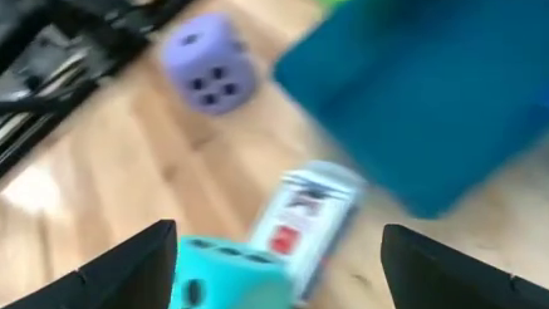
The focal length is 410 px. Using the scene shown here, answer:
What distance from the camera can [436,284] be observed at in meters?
0.083

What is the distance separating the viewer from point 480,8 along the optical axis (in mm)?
383

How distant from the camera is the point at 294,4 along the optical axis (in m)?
0.525

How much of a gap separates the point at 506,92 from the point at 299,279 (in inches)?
8.44

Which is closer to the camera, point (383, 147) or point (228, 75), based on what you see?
point (383, 147)

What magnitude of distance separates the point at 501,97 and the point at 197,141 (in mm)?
298

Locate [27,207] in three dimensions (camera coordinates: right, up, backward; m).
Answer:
(-0.364, -0.078, -0.567)

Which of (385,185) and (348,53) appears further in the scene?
(348,53)

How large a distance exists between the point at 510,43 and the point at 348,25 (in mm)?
132

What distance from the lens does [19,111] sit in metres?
0.614

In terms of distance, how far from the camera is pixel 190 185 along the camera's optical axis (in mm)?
434

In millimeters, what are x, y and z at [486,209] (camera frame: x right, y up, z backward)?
(145, -38, -290)

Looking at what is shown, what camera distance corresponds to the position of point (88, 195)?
1.677 ft

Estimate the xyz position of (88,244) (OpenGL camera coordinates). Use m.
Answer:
(-0.219, -0.106, -0.459)

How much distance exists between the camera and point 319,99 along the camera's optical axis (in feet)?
1.341

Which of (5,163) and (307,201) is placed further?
(5,163)

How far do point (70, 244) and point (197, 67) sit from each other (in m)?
0.267

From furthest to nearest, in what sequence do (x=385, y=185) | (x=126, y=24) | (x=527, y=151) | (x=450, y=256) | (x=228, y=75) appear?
(x=126, y=24), (x=228, y=75), (x=527, y=151), (x=385, y=185), (x=450, y=256)

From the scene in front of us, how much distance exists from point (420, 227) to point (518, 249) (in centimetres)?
6.0

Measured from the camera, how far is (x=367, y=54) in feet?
1.342

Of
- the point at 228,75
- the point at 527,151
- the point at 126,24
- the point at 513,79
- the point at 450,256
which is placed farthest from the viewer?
the point at 126,24

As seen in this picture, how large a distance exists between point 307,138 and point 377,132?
0.067m

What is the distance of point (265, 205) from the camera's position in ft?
1.230
